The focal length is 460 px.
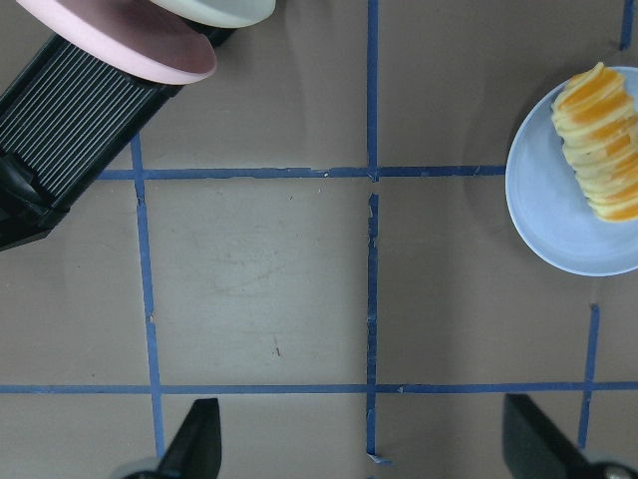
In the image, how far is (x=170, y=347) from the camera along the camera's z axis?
507 millimetres

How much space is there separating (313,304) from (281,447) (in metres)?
0.175

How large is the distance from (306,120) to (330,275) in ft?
0.531

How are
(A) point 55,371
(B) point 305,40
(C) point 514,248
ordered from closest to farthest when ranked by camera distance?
(B) point 305,40, (C) point 514,248, (A) point 55,371

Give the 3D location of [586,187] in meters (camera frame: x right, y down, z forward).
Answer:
(0.253, -0.052, 0.442)

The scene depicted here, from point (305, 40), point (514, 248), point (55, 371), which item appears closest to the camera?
point (305, 40)

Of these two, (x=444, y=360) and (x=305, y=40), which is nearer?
(x=305, y=40)

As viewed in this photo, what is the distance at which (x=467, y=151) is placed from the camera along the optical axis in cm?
46.4

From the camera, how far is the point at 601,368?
506 millimetres

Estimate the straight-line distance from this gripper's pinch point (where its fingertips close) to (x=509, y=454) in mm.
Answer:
50

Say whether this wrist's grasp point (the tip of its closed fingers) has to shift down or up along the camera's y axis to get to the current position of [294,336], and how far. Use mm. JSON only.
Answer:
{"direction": "down", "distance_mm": 46}

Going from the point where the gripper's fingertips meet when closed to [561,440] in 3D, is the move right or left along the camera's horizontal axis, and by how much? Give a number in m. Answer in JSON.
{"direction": "right", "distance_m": 0.048}

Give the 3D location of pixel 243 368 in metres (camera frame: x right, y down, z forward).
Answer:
(-0.086, 0.141, 0.511)

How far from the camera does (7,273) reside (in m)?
0.492

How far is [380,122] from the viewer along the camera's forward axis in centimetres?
46.0

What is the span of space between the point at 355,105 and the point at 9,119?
1.105 feet

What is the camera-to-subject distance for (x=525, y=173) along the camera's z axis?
458 millimetres

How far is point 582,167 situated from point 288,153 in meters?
0.280

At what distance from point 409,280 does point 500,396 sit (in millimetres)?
170

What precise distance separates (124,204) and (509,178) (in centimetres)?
38.7

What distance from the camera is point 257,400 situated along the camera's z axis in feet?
1.700

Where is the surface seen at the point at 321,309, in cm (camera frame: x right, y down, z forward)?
(0.0, 7.4, 49.7)

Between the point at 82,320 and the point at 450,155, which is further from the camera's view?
the point at 82,320

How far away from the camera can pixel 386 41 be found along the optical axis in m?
0.445

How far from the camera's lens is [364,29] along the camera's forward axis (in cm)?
44.3

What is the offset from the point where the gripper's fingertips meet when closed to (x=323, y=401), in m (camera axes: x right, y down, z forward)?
(-0.010, 0.122, 0.357)
